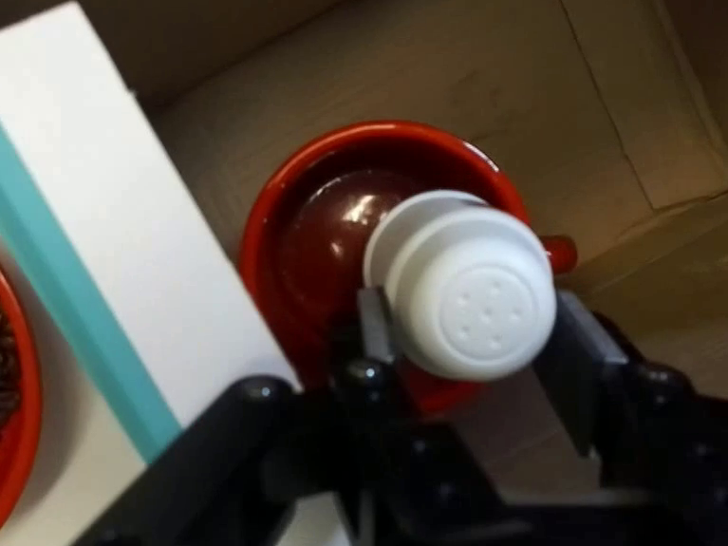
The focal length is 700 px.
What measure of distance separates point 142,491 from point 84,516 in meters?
0.233

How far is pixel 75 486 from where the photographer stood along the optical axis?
29.5 centimetres

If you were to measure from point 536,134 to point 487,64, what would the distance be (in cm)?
3.6

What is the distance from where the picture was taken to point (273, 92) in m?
0.287

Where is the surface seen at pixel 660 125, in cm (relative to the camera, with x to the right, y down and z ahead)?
(12.2, -6.1, 29.2)

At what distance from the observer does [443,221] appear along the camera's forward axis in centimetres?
15.4

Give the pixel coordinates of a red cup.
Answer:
(300, 238)

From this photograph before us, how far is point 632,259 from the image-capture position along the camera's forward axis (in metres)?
0.286

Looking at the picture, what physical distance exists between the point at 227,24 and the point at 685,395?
0.177 m

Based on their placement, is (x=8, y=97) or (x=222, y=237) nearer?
(x=8, y=97)

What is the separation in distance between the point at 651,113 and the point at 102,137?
0.236 meters

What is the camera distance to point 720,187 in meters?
0.293

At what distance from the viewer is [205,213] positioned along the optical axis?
28.8 centimetres

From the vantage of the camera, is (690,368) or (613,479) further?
(690,368)

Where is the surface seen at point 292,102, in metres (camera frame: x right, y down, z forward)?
(-0.030, -0.071, 0.288)

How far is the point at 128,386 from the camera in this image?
13.4cm

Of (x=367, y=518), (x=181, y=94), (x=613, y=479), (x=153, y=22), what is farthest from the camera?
(x=181, y=94)

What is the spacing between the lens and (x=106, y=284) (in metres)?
0.133
